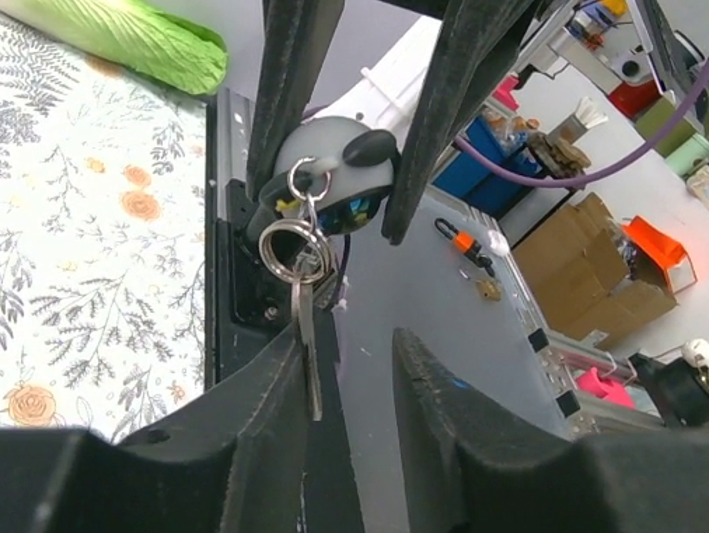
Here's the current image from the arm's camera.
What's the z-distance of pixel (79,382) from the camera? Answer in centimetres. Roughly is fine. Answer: Somewhere near 37 centimetres.
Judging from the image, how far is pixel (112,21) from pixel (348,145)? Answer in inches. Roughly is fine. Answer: Looks like 23 inches.
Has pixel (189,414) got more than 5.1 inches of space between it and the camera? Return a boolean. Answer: False
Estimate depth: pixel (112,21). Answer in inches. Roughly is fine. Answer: Roughly 23 inches.
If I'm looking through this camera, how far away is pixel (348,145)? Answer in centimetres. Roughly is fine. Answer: About 11 centimetres from the camera.
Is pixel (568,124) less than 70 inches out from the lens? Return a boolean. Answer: False
